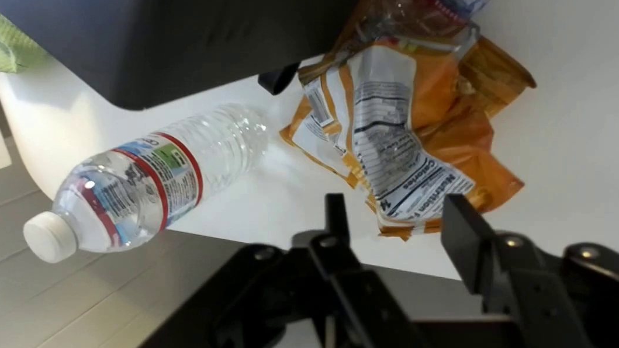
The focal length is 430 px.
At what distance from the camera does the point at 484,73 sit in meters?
0.262

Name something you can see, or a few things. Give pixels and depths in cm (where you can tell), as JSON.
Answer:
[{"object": "packet", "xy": [390, 135], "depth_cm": 22.8}, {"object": "water bottle", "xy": [156, 188]}]

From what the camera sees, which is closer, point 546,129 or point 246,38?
point 246,38

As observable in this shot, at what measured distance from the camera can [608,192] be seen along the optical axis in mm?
273

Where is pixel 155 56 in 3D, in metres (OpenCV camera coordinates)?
(-0.053, -0.040, 0.148)

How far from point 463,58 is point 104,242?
245mm

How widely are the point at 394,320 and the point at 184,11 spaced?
0.117 m

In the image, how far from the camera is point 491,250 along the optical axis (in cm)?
12.6

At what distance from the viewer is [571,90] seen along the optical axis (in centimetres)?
26.1

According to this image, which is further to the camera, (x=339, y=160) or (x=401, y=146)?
(x=339, y=160)

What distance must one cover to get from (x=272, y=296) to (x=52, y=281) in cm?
78.1

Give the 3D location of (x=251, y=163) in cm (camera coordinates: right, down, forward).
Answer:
(-4.9, -0.9, 36.3)

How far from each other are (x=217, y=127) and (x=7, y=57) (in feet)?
0.958

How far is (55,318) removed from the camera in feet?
2.477

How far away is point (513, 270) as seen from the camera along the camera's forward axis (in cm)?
10.4

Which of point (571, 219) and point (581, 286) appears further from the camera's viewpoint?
point (571, 219)

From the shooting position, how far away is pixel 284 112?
1.186ft

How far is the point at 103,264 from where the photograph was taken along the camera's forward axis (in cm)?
83.7
